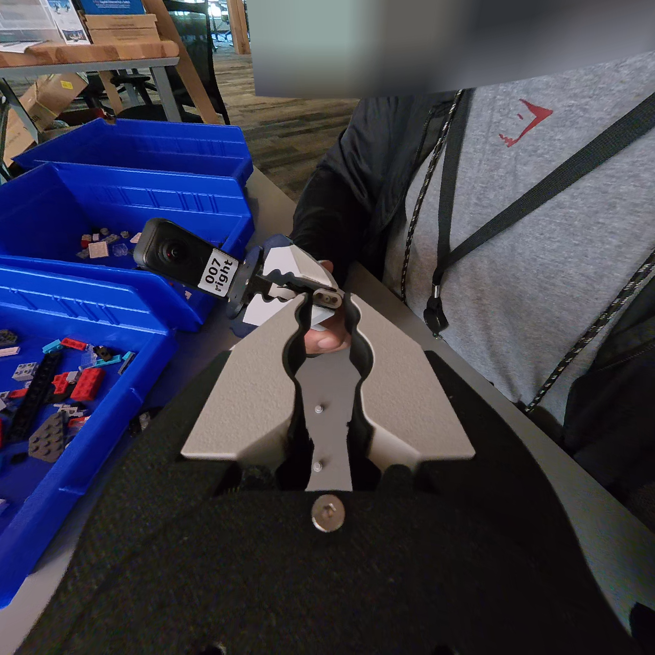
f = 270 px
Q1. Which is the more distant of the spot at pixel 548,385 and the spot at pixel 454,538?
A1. The spot at pixel 548,385.

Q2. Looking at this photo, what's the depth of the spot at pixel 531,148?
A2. ~19.9 centimeters.

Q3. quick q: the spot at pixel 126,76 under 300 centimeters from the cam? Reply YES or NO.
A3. YES.

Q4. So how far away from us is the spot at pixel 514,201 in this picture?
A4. ~21.7 centimeters.

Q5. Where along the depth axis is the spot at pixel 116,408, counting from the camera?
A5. ~22.6 centimeters.

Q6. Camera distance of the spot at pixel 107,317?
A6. ~27.2 centimeters.

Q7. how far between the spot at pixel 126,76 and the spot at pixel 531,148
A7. ~248.0 centimeters.

